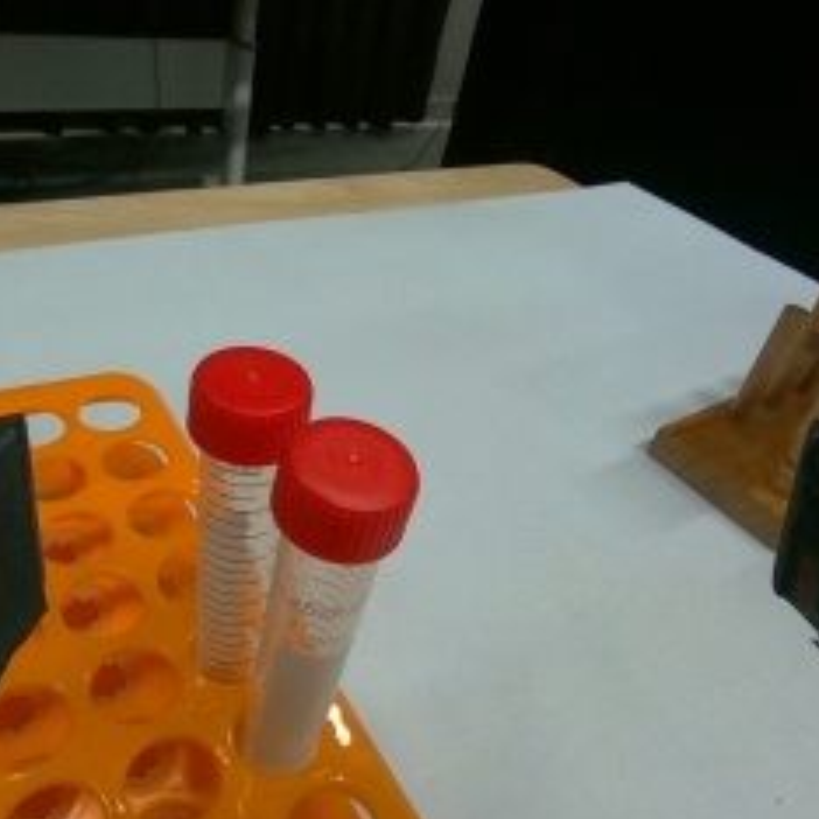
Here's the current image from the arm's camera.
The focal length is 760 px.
Q1. gripper aperture needed for the red cap located at column 344, row 495 in centimetres? Round it. Format: JSON
A1. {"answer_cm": 2}

